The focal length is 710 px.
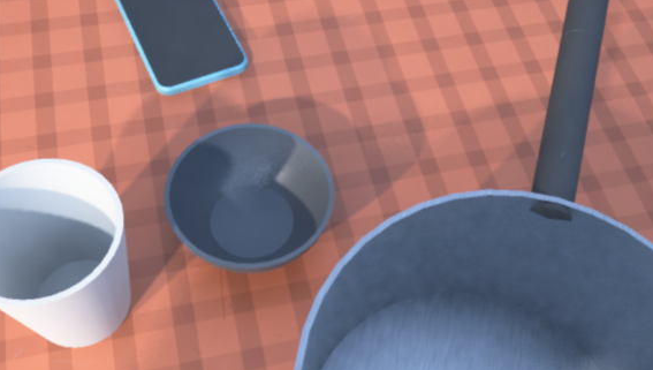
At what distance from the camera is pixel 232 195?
464mm

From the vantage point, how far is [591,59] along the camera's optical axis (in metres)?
0.376

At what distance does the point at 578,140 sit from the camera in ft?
1.177

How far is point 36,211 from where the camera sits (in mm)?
390

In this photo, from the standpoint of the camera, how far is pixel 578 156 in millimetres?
357

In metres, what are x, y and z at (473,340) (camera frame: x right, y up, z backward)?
(0.088, -0.092, -0.421)

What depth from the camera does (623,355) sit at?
0.390 meters

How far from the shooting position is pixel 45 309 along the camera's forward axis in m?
0.335

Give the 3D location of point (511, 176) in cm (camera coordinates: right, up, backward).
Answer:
(12.7, 0.6, -48.9)

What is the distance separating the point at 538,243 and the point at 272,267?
0.147m

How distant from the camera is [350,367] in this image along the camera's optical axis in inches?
16.08

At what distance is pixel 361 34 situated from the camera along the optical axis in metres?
0.551

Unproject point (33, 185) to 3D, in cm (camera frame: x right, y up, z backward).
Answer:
(-15.3, 0.0, -37.6)
